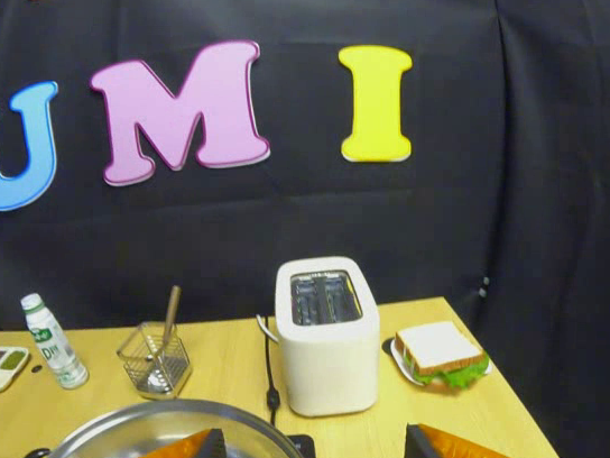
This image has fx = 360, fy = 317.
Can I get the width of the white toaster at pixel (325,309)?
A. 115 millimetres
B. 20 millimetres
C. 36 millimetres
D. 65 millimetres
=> A.
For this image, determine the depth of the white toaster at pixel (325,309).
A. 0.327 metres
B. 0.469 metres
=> B.
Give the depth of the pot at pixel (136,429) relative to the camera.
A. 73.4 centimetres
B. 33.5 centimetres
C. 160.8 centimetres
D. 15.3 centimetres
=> B.
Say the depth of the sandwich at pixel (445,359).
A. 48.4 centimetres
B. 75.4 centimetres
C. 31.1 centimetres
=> A.
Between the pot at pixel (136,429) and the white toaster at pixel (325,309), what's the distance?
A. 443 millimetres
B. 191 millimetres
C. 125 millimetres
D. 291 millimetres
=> D.
